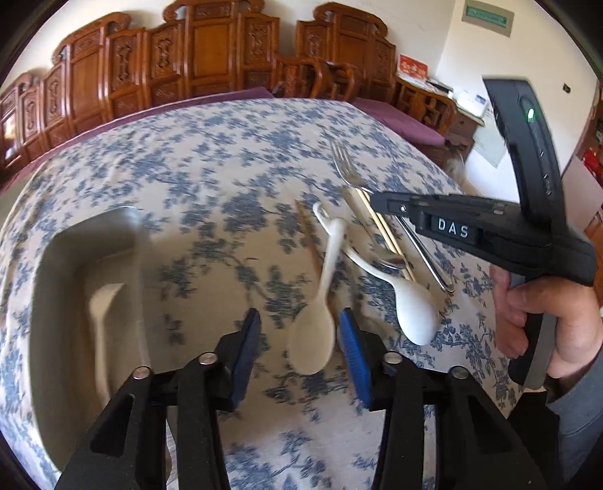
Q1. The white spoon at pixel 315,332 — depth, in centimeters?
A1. about 17.1 centimeters

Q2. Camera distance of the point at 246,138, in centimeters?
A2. about 36.1 centimeters

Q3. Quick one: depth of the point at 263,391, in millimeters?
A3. about 142 millimeters

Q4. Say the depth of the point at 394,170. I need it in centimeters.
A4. about 36.0 centimeters

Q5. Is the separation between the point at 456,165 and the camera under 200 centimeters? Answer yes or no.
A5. yes

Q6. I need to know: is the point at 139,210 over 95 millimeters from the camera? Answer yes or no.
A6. yes

